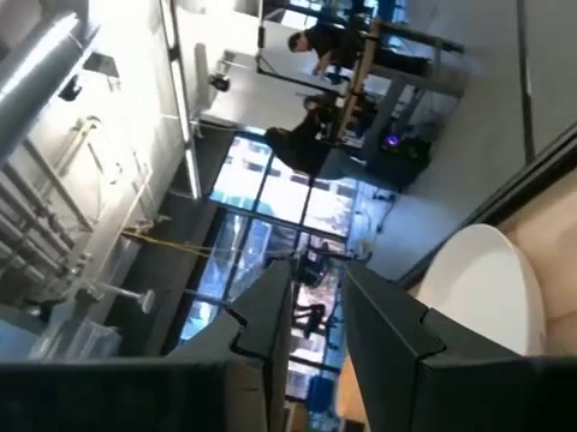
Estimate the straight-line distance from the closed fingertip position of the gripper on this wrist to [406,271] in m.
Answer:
0.63

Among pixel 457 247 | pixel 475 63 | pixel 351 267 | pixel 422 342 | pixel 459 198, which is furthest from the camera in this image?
pixel 475 63

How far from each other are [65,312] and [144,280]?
110.7 centimetres

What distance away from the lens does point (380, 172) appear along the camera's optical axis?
3535mm

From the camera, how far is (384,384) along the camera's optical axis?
0.07 m

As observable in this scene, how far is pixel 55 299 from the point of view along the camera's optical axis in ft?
11.70

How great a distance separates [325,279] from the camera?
4.25 meters

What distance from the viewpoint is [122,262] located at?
14.722 feet

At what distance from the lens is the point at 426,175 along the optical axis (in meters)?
3.13

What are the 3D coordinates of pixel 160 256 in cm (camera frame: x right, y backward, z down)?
(-150.9, -458.9, 47.4)

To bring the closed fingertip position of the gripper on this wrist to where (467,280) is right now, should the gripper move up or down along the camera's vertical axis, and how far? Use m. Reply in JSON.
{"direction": "down", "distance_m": 0.062}

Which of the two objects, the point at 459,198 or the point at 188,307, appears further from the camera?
the point at 188,307

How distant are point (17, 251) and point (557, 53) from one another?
3.77m

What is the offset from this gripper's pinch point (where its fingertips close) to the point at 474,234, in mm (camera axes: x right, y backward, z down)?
(210, -352, 4)

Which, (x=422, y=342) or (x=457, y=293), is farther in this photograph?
(x=457, y=293)

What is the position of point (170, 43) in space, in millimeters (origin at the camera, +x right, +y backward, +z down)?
(-1159, -3793, -1690)

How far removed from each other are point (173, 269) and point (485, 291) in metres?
4.41

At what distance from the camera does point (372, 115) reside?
3.35 m

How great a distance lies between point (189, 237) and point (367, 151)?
237.3cm

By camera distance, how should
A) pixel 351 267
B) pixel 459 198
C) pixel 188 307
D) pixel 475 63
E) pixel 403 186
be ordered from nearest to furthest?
1. pixel 351 267
2. pixel 459 198
3. pixel 475 63
4. pixel 403 186
5. pixel 188 307

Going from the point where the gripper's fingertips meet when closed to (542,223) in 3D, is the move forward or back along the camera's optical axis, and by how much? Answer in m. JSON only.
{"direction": "forward", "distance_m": 0.263}

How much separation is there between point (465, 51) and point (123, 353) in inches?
173.44

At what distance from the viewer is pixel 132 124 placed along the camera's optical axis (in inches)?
153.67

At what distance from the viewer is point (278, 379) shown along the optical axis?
0.244ft

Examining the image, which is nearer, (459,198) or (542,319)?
(542,319)

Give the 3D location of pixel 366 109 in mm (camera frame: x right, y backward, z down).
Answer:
(665, -3346, -913)

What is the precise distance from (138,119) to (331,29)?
210.3 cm
